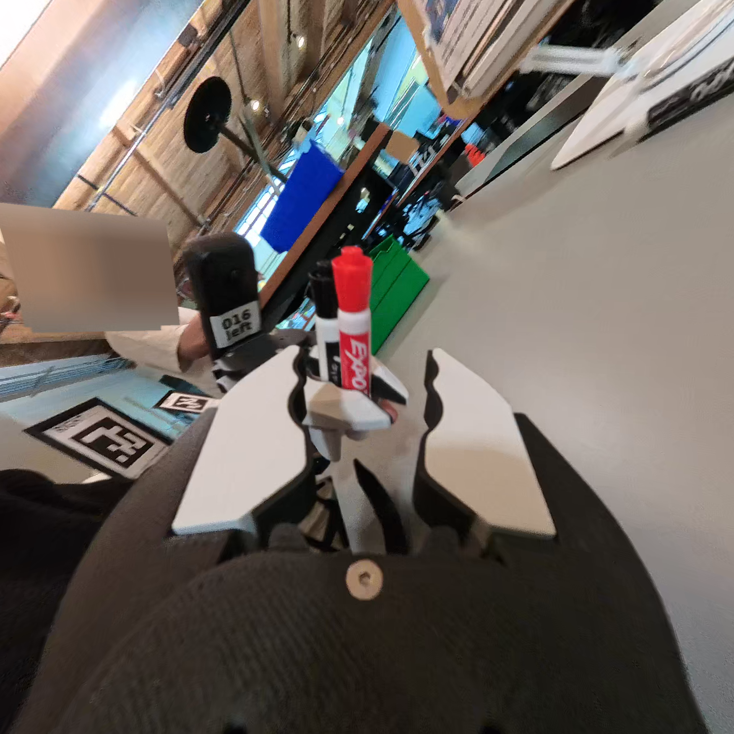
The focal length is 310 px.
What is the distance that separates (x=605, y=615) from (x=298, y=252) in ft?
2.925

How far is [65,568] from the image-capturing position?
23.9 centimetres

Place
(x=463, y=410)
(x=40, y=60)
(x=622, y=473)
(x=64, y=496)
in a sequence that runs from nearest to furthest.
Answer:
(x=463, y=410) < (x=622, y=473) < (x=64, y=496) < (x=40, y=60)

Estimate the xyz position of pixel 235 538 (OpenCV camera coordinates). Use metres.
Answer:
(-0.026, 0.034, 0.062)

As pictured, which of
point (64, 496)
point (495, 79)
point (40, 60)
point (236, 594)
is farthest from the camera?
point (40, 60)

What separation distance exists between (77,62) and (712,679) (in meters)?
3.150

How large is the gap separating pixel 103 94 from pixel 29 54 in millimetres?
324

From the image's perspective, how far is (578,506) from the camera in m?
0.067

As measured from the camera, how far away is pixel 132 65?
1.974 meters

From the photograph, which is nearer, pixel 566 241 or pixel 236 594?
pixel 236 594

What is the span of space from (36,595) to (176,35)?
315.5cm

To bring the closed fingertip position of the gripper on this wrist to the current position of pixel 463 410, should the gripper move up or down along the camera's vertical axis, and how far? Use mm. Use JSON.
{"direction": "down", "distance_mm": 20}

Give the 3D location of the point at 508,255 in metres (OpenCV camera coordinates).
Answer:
(0.163, -0.128, 0.354)

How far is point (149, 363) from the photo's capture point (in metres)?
0.949

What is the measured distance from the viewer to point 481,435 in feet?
0.277

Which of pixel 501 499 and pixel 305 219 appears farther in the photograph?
pixel 305 219

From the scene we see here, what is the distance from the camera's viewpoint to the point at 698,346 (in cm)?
13.9

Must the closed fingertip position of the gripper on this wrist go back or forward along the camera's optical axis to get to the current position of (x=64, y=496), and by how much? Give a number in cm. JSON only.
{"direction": "forward", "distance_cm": 15.6}

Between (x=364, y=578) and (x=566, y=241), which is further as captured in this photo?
(x=566, y=241)

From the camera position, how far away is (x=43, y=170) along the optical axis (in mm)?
1905

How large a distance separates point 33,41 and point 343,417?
10.144ft

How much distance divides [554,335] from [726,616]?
0.163 meters

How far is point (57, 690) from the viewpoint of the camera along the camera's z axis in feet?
0.137

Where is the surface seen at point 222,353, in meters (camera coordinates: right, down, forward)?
(-0.116, -0.011, 0.248)

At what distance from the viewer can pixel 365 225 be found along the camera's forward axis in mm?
1071

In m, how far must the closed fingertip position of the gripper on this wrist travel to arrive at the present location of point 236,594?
0.108

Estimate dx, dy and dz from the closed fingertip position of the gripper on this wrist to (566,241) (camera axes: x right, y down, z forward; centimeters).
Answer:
(17.8, -10.5, 12.9)
